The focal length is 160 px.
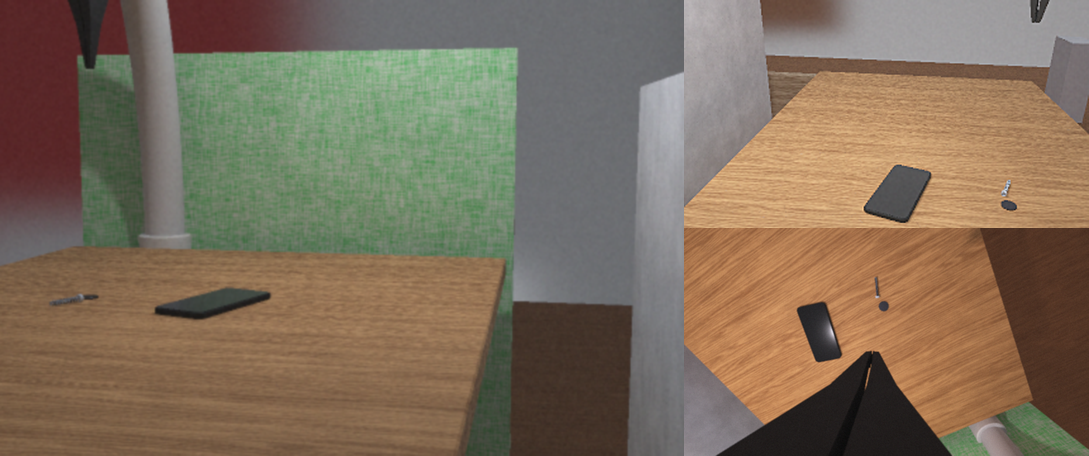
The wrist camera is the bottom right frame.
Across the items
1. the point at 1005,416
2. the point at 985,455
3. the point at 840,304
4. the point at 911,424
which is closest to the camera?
the point at 911,424

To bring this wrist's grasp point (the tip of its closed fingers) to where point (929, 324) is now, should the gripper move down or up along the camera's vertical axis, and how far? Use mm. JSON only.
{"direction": "up", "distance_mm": 54}

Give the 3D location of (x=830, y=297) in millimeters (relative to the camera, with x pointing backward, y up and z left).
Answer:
(-377, 103, 129)

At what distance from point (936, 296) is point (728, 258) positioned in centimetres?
45.8

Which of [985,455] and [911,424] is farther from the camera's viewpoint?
[985,455]

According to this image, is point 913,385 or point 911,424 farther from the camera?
point 913,385

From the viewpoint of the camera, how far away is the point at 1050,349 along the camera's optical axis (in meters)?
1.33

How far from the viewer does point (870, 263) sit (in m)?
0.36

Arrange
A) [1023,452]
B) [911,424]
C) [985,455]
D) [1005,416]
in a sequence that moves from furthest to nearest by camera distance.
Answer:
1. [1005,416]
2. [985,455]
3. [1023,452]
4. [911,424]

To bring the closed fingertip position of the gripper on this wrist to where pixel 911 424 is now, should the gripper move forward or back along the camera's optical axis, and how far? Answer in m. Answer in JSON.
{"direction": "back", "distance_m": 0.081}

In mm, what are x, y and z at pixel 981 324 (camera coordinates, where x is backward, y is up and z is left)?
(-400, 44, -232)

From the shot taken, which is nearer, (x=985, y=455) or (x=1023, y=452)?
(x=1023, y=452)

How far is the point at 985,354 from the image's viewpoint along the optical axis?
0.42 meters

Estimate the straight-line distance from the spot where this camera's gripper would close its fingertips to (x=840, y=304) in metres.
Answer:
0.29

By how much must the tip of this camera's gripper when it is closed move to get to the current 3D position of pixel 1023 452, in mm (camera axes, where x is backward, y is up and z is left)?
(-300, -277, -367)

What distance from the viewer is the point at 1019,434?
18.33 inches

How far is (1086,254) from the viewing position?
110.9 centimetres

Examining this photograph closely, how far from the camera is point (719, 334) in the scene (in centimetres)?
40.2

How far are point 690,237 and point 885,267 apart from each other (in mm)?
404

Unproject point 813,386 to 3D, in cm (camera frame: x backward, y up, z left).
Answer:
(-45.1, -12.3, 20.1)

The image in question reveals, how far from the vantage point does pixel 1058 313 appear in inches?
48.63

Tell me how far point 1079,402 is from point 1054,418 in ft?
0.83

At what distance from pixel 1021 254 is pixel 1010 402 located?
1133 millimetres

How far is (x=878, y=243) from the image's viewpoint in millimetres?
344

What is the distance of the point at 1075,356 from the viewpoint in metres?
1.35

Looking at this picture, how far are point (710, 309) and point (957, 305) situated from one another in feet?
1.90

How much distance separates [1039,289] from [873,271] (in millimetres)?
1410
